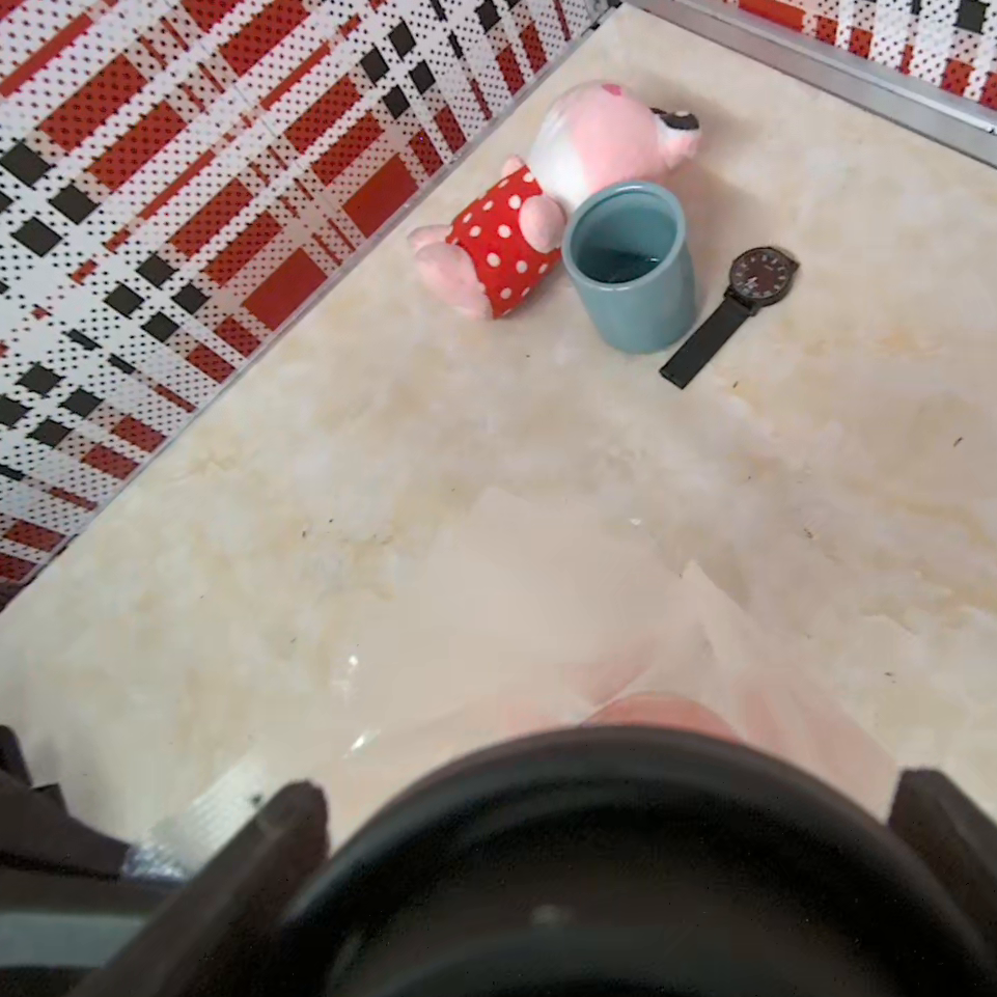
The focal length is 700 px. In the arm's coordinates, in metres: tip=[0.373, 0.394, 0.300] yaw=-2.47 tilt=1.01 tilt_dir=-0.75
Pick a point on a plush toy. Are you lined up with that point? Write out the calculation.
Plush toy: pixel (608, 140)
Going straight down, the gripper lands at: (609, 841)
Error right in the image ≈ -0.043 m
Error up in the image ≈ 0.368 m
Image right, in the arm's axes = (cos(yaw), sin(yaw)) = (cos(-2.47), sin(-2.47)) = (-0.783, -0.622)
Image up, in the arm's axes = (-sin(yaw), cos(yaw)) = (0.622, -0.783)
Move = error right * image right + error up * image up = -0.043 * (-0.783, -0.622) + 0.368 * (0.622, -0.783) = (0.263, -0.261) m
Target = tip + move = (0.373, 0.394) + (0.263, -0.261) = (0.636, 0.133) m
Distance to move = sqrt(0.263^2 + (-0.261)^2) = 0.371 m
Lined up (within 0.02 m)? 0.371 >= 0.02, so no
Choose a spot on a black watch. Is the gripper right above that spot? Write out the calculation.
Black watch: pixel (759, 275)
Going straight down, the gripper lands at: (609, 841)
Error right in the image ≈ 0.040 m
Error up in the image ≈ 0.316 m
Image right, in the arm's axes = (cos(yaw), sin(yaw)) = (cos(-2.47), sin(-2.47)) = (-0.783, -0.622)
Image up, in the arm's axes = (-sin(yaw), cos(yaw)) = (0.622, -0.783)
Move = error right * image right + error up * image up = 0.040 * (-0.783, -0.622) + 0.316 * (0.622, -0.783) = (0.165, -0.272) m
Target = tip + move = (0.373, 0.394) + (0.165, -0.272) = (0.538, 0.122) m
Distance to move = sqrt(0.165^2 + (-0.272)^2) = 0.318 m
Lined up (within 0.02 m)? 0.318 >= 0.02, so no
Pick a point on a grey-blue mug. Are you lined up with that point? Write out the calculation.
Grey-blue mug: pixel (642, 231)
Going straight down, the gripper lands at: (609, 841)
Error right in the image ≈ -0.030 m, after correcting for the viewing angle (in raw pixels, the point is right of the landing spot)
Error up in the image ≈ 0.329 m
Image right, in the arm's axes = (cos(yaw), sin(yaw)) = (cos(-2.47), sin(-2.47)) = (-0.783, -0.622)
Image up, in the arm's axes = (-sin(yaw), cos(yaw)) = (0.622, -0.783)
Move = error right * image right + error up * image up = -0.030 * (-0.783, -0.622) + 0.329 * (0.622, -0.783) = (0.228, -0.239) m
Target = tip + move = (0.373, 0.394) + (0.228, -0.239) = (0.601, 0.155) m
Distance to move = sqrt(0.228^2 + (-0.239)^2) = 0.330 m
Lined up (within 0.02 m)? 0.330 >= 0.02, so no
